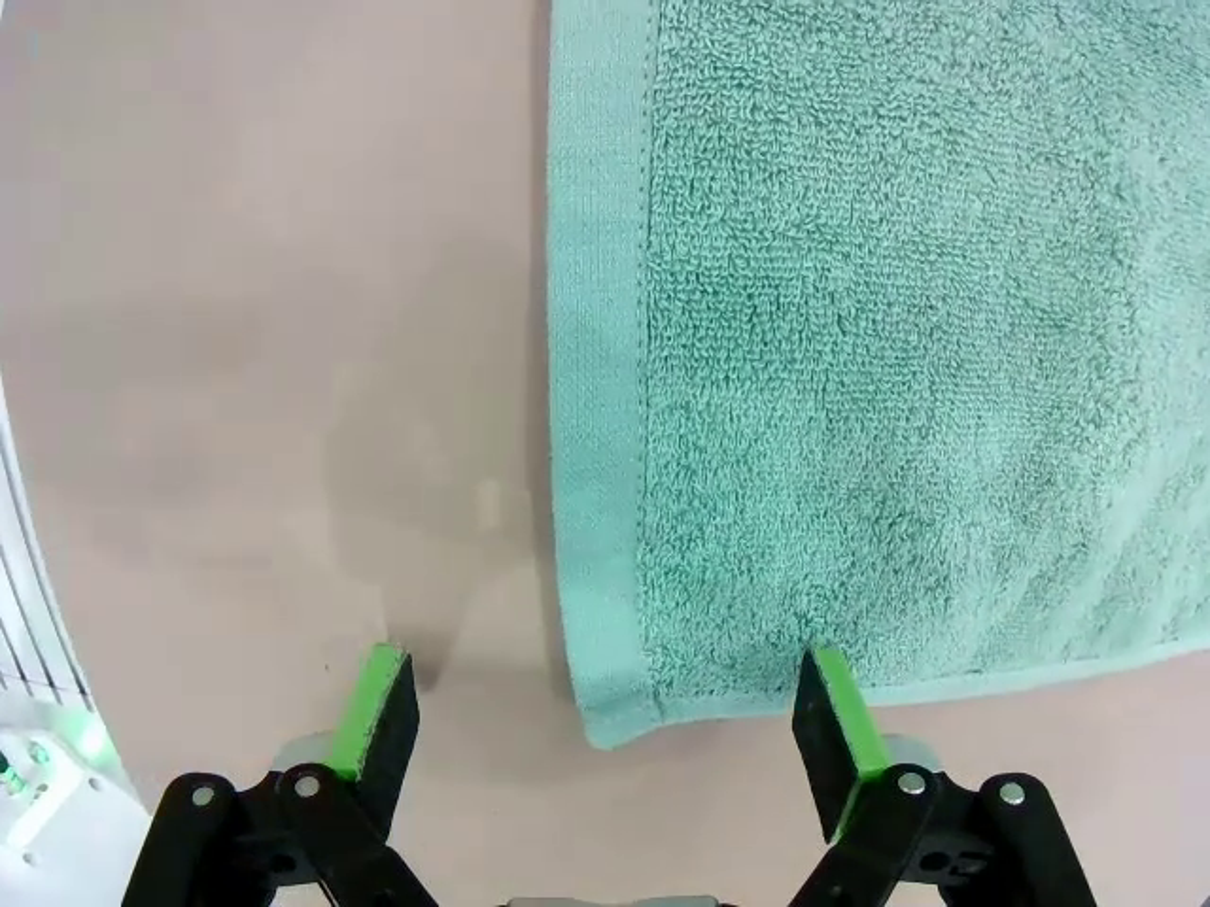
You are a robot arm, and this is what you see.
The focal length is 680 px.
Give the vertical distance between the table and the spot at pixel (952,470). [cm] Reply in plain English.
The spot at pixel (952,470) is 0.0 centimetres above the table.
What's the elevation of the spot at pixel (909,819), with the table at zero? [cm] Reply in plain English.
Relative to the table, the height of the spot at pixel (909,819) is 6.2 centimetres.
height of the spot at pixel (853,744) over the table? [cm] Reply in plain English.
The spot at pixel (853,744) is 4.4 centimetres above the table.
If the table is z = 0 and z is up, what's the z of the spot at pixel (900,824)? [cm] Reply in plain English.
Measured up from the table, the spot at pixel (900,824) is at 6.3 centimetres.
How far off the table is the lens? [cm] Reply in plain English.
The lens's height over the table is 11.8 centimetres.
